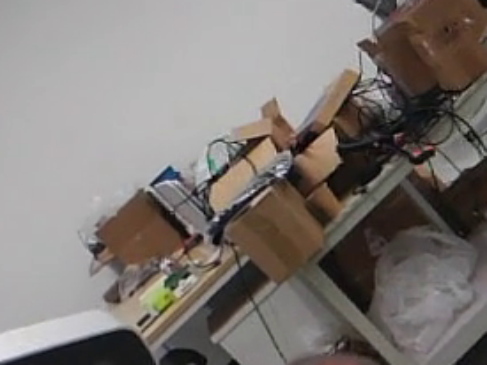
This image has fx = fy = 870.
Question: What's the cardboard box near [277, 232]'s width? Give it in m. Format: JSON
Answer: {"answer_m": 0.22}

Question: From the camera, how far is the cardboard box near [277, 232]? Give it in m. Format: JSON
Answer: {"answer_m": 2.41}

